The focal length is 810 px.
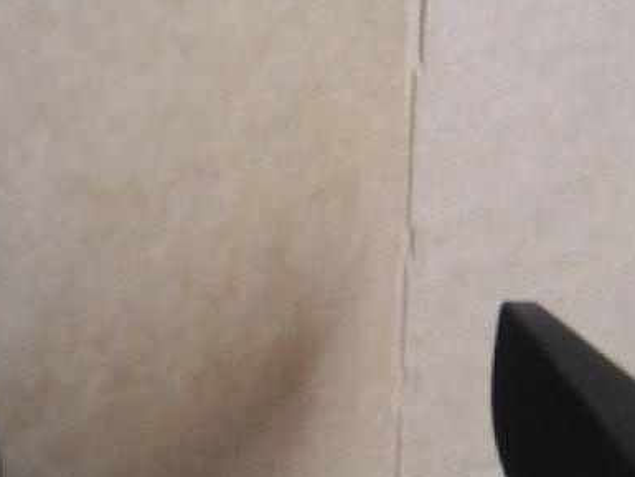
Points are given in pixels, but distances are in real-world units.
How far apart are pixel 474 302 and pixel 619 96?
0.195ft

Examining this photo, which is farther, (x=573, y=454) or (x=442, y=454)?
(x=442, y=454)

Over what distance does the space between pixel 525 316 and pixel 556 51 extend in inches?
3.38

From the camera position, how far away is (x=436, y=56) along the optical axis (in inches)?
6.39

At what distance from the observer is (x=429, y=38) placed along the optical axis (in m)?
0.16

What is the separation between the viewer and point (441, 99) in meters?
0.17

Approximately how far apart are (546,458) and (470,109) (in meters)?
0.09

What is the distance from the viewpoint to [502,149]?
0.18 metres

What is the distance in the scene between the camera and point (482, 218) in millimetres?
187

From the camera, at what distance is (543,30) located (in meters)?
0.17

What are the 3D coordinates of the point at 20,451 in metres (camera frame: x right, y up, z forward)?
(-0.029, -0.020, 0.081)

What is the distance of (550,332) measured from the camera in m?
0.11

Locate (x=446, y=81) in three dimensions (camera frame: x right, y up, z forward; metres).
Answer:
(0.026, 0.032, 0.166)

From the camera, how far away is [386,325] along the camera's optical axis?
0.591 feet

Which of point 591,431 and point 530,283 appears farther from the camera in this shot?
point 530,283

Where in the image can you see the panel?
(182, 127)

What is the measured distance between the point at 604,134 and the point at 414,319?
2.50 inches

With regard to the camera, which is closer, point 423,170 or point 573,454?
point 573,454
